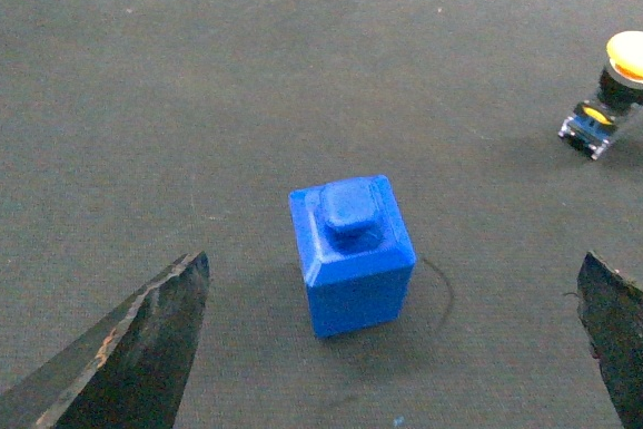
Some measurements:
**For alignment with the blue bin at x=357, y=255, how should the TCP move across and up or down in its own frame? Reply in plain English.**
To center the blue bin at x=357, y=255 on the tool axis, the gripper moves 0.6 centimeters left and 4.7 centimeters down.

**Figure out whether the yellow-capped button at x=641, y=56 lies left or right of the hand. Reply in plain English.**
To center on the yellow-capped button at x=641, y=56, the arm must translate right.

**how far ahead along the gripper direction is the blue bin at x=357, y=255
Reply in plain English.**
The forward offset of the blue bin at x=357, y=255 from the gripper's fingertips along the approach axis is 6.1 centimeters.

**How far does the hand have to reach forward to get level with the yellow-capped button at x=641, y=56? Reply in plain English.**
The gripper's remaining advance to be level with the yellow-capped button at x=641, y=56 is 17.8 centimeters.

